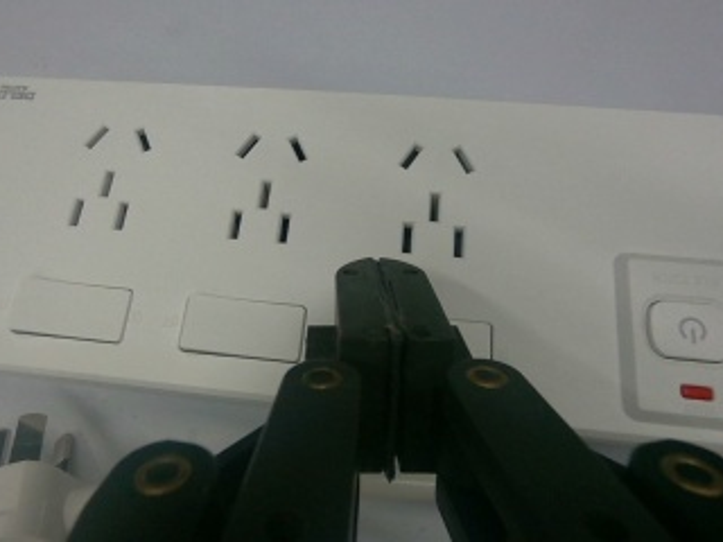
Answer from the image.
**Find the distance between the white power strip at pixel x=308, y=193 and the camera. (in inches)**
5.0

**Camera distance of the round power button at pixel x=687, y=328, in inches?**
4.5

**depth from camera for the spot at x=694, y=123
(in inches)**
5.2

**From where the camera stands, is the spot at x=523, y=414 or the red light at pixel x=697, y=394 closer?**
spot at x=523, y=414

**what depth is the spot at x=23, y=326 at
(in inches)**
4.6

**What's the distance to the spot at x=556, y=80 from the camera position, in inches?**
6.6

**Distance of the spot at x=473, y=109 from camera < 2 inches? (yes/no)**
No.

